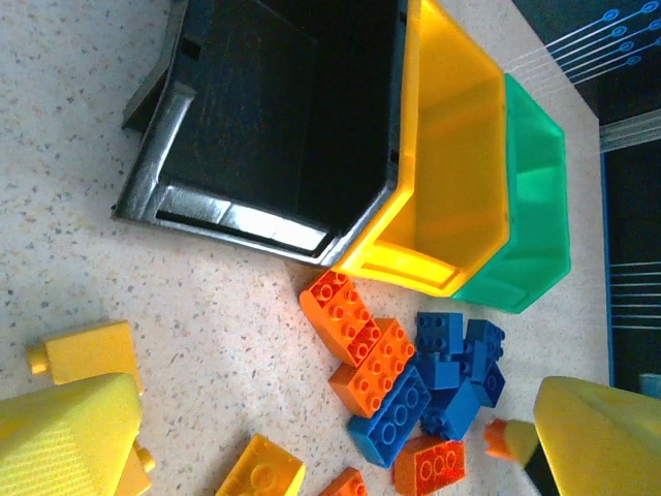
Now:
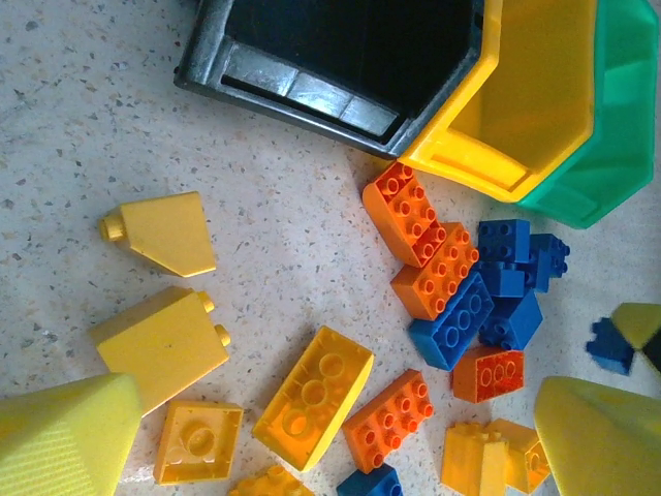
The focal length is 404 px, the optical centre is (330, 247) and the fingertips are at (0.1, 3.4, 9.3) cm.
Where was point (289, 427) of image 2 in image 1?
out of view
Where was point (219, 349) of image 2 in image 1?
[141, 477]
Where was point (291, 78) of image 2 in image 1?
[224, 208]
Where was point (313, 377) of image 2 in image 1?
[246, 489]
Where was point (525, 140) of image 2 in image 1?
[453, 241]
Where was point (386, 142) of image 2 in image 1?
[318, 255]
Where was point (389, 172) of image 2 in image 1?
[323, 279]
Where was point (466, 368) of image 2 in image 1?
[405, 462]
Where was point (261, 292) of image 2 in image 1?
[195, 403]
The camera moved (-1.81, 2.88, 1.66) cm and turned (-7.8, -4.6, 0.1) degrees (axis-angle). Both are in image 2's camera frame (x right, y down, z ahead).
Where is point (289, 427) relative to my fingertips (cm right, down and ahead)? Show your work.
In image 1: out of view, so can't triangulate
Depth ≈ 19.2 cm
Right of the camera = (x − centre x) × depth / focal length = (289 − 330) × 19.2 / 404 = -1.9 cm
Down from the camera = (y − centre y) × depth / focal length = (427 − 247) × 19.2 / 404 = 8.6 cm
From the fingertips = (right, down, depth) − fingertips = (-1.9, 8.6, 19.2) − (0.1, 3.4, 9.3) = (-2.0, 5.2, 9.9) cm
Between the fingers? no
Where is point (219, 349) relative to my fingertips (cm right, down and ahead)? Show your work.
In image 1: (141, 477)
Lens distortion: small
With the camera's turn undone = (141, 477) rotated by (7.8, 4.6, -0.1) degrees = (190, 403)
Parallax in y = 403 − 349 = 54 px
Pixels from centre = 403 − 247 = 156 px
Depth = (focal length × move down − pixels from centre × move ahead) / parallax = (404 × 2.88 − 156 × 1.66) / 54 = (1163.52 − 258.96) / 54 = 904.56 / 54 = 16.8 cm
Right of the camera = (x − centre x) × depth / focal length = (219 − 330) × 16.8 / 404 = -4.6 cm
Down from the camera = (y − centre y) × depth / focal length = (349 − 247) × 16.8 / 404 = 4.2 cm
From the fingertips = (right, down, depth) − fingertips = (-4.6, 4.2, 16.8) − (0.1, 3.4, 9.3) = (-4.7, 0.8, 7.5) cm
Between the fingers? no
